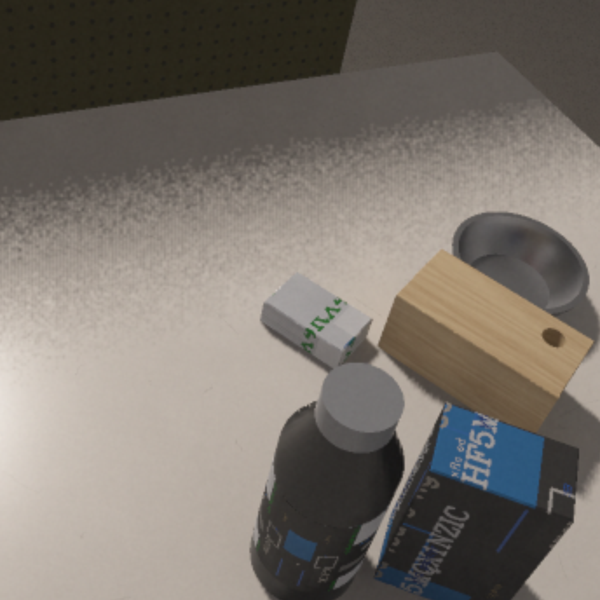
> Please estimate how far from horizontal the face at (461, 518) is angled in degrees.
90°.
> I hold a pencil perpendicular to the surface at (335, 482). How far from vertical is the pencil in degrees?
64°.
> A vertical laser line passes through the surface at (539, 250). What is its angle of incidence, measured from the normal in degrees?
57°.
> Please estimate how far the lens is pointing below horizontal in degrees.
47°.
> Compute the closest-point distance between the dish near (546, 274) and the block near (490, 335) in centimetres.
0.5 cm.
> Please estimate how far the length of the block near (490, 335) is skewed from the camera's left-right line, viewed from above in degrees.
36°.
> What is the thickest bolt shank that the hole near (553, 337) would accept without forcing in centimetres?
1.3 cm.
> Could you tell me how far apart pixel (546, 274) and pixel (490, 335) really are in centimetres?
11.6 cm.
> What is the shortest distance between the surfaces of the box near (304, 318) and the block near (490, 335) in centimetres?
0.8 cm.
